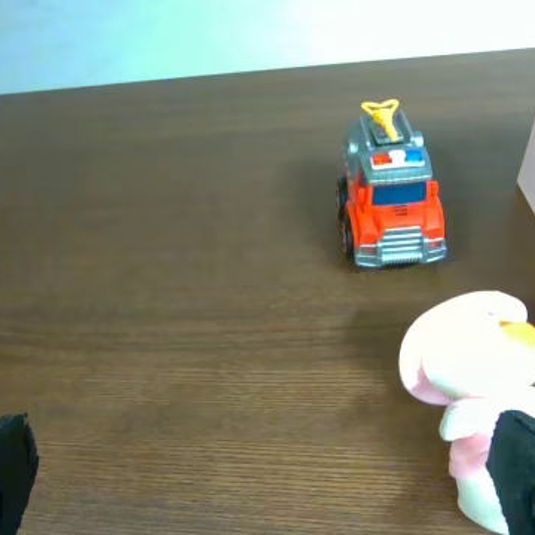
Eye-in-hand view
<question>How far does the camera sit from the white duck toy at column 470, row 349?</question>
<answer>That's 21.5 centimeters.</answer>
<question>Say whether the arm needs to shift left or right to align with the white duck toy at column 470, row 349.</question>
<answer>Right, that's it.</answer>
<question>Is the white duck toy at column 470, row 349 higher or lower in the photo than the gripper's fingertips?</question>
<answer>The white duck toy at column 470, row 349 is higher in the photo.</answer>
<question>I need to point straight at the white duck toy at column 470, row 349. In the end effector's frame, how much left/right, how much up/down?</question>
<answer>Shift 9.1 centimeters right and 5.5 centimeters down.</answer>
